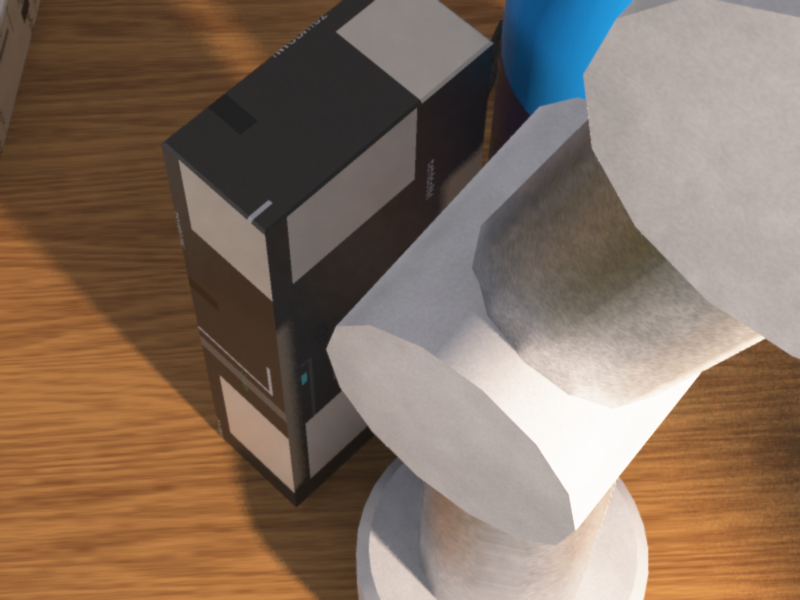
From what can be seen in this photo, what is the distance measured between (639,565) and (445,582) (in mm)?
67

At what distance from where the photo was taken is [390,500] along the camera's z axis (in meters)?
0.529

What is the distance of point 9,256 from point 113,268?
0.127 feet

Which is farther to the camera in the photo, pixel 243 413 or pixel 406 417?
pixel 243 413

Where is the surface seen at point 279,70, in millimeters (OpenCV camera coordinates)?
(-31, -59, 427)

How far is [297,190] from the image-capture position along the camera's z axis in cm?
40.9

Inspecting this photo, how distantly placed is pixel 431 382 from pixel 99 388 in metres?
0.256

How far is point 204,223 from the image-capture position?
0.433m

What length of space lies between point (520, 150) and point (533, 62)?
6.8cm

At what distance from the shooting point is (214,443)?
57.6 cm

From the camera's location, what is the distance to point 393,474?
1.750 feet

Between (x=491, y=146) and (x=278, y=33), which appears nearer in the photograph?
(x=491, y=146)

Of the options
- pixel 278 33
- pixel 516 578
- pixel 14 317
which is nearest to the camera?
pixel 516 578

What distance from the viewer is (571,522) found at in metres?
0.361

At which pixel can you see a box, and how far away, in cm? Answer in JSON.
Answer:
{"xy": [318, 212], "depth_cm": 41.9}

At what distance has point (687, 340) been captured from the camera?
302 millimetres

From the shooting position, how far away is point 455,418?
0.361 metres

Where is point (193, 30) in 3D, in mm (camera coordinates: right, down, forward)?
(-82, -107, 660)
